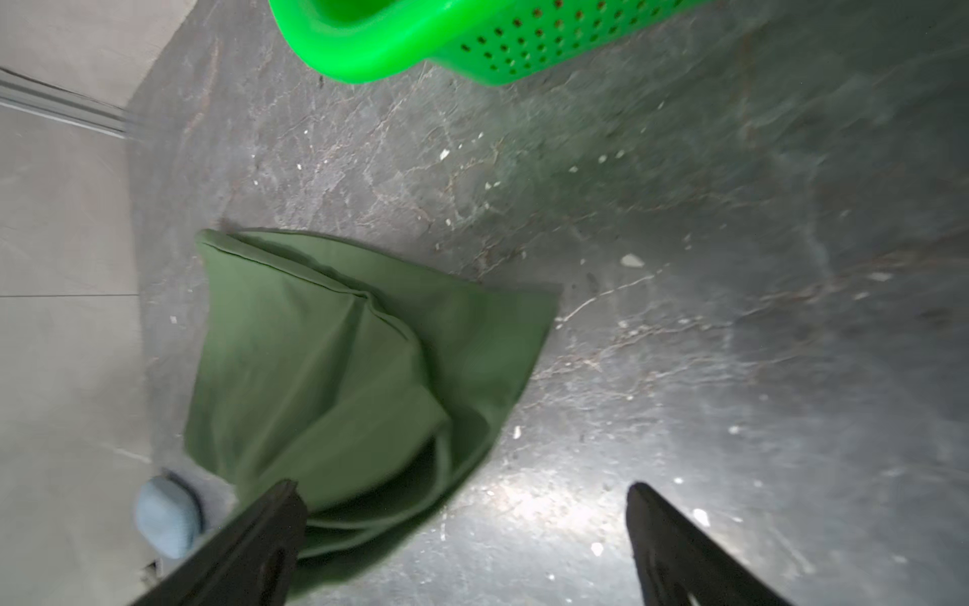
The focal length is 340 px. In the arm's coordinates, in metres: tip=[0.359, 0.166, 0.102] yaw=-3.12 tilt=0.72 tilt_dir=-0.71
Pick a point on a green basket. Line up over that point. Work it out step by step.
Green basket: pixel (358, 41)
Spot straight below the gripper: (569, 410)
Error right in the picture: about -0.037 m
Error up in the picture: about 0.129 m
Picture right, in the arm's axes = (cos(yaw), sin(yaw)) = (cos(-3.12), sin(-3.12)) = (-1.000, -0.022)
Picture up, in the arm's axes = (-sin(yaw), cos(yaw)) = (0.022, -1.000)
Move = error right * picture right + error up * picture up = -0.037 * (-1.000, -0.022) + 0.129 * (0.022, -1.000) = (0.040, -0.128) m
Goal = tip + move = (0.359, 0.166) + (0.040, -0.128) = (0.399, 0.038) m
Distance to move = sqrt(0.040^2 + (-0.128)^2) = 0.134 m
Already lined up (within 0.02 m)? 0.134 >= 0.02, so no
